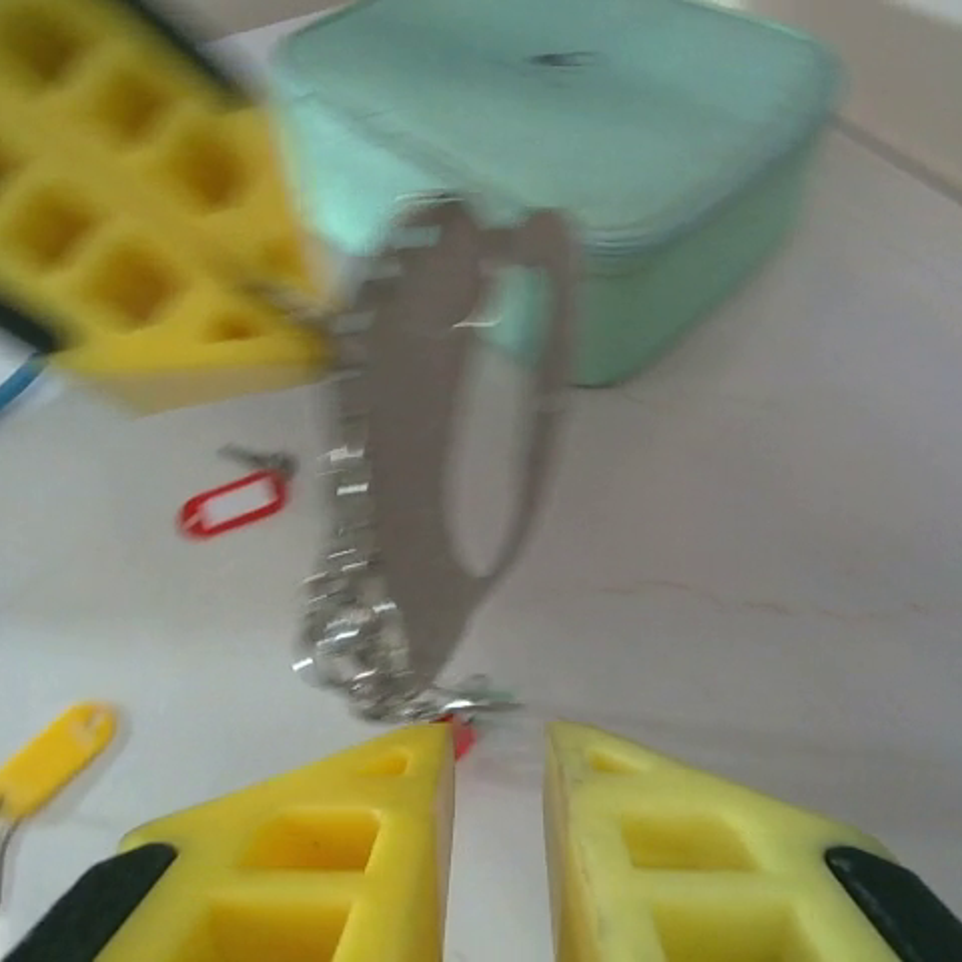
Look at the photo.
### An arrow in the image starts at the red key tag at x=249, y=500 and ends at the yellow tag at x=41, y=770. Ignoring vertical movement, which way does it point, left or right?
left

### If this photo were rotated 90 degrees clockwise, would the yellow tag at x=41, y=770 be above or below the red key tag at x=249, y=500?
above

